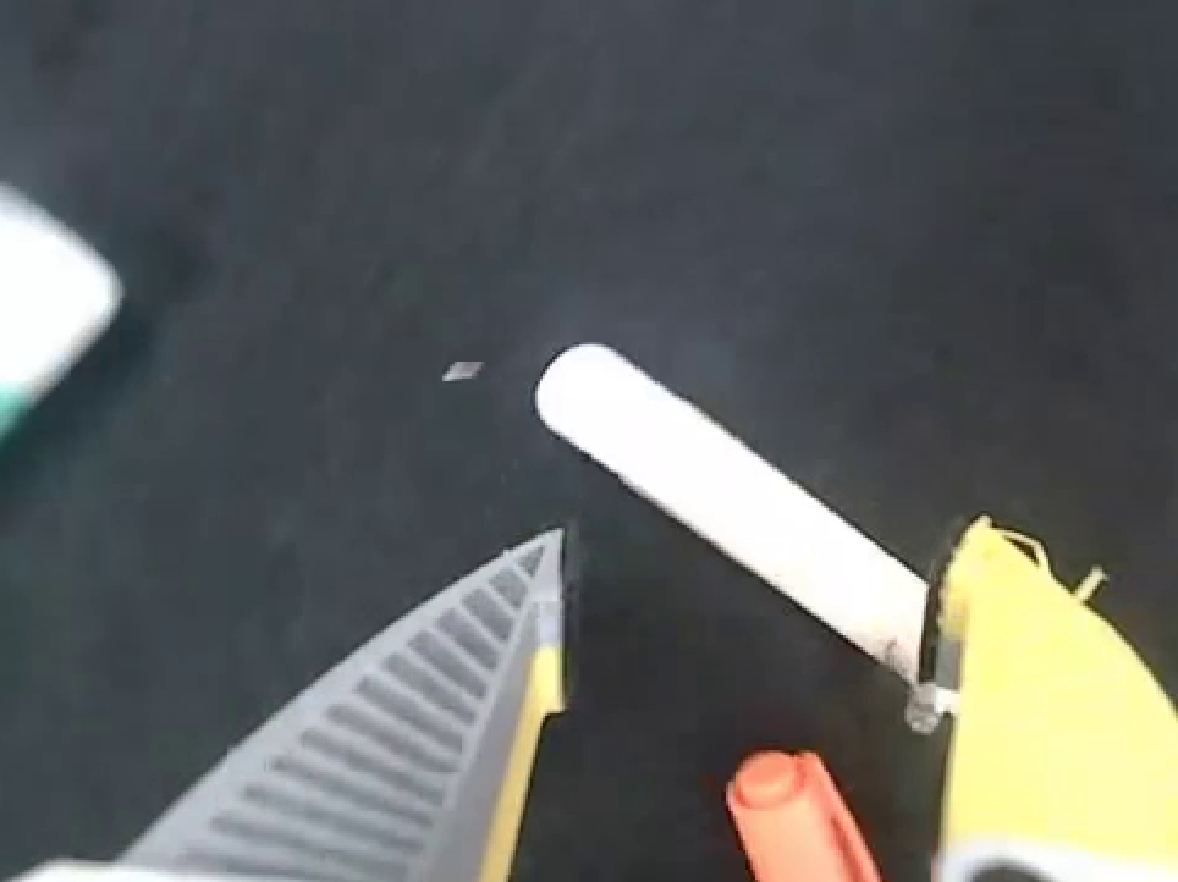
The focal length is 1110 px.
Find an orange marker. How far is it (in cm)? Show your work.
Position in the image: (812, 866)
Edges: (751, 868), (856, 828)
Size in pixels = sqrt((856 - 751)**2 + (868 - 828)**2) = 112 px
True size ~ 1.6 cm
Depth = focal length * true size / size in pixels = 1110 * 1.6 / 112 = 15.9 cm
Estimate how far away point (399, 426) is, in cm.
14.4
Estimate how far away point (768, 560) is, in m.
0.154
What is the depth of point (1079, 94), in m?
0.155
